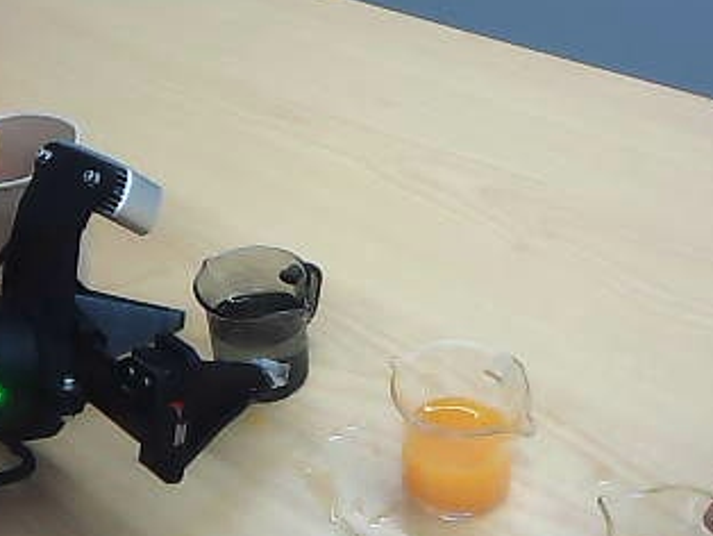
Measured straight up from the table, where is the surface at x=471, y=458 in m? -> 0.035 meters
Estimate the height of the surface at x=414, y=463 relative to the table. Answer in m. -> 0.022 meters
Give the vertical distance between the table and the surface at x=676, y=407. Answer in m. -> 0.000 meters
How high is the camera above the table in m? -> 0.384 meters
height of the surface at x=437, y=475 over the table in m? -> 0.025 meters
